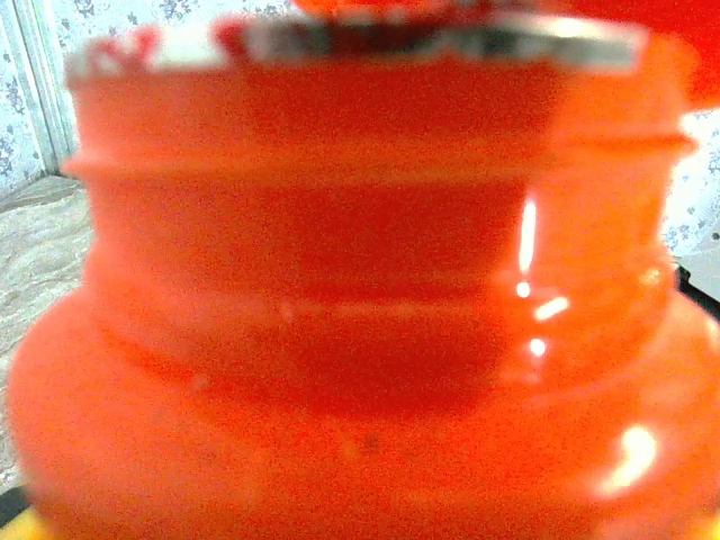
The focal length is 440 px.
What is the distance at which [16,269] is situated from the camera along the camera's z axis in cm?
44.9

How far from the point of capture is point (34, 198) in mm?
567

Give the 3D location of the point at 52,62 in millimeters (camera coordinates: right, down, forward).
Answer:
(-417, -277, 581)

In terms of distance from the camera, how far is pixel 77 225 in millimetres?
530

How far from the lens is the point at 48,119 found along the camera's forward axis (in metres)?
0.62

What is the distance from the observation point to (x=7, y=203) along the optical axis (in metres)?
0.55

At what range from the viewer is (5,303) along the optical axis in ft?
1.34

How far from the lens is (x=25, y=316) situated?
0.40m

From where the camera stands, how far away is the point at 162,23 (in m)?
0.56

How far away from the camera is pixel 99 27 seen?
562 millimetres
